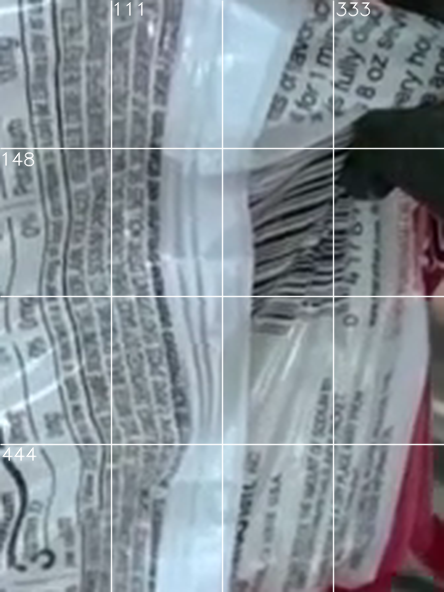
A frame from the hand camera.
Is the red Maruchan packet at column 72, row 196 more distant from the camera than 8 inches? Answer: no
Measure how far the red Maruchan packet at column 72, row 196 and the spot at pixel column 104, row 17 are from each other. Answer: My estimate is 0.9 inches.
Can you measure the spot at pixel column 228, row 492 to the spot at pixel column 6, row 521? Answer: Close to 1.2 inches.
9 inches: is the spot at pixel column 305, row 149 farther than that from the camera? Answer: no
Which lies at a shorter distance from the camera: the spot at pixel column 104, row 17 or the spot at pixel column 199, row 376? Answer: Pretty sure it's the spot at pixel column 104, row 17.
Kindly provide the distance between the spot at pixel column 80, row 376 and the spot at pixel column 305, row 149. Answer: About 1.7 inches apart.
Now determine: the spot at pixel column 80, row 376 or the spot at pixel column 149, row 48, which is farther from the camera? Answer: The spot at pixel column 80, row 376 is farther.
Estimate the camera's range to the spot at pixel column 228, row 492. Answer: It's about 4.9 inches away.
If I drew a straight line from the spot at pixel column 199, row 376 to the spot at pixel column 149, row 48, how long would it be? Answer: 1.8 inches or so.
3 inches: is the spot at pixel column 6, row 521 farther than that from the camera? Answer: yes
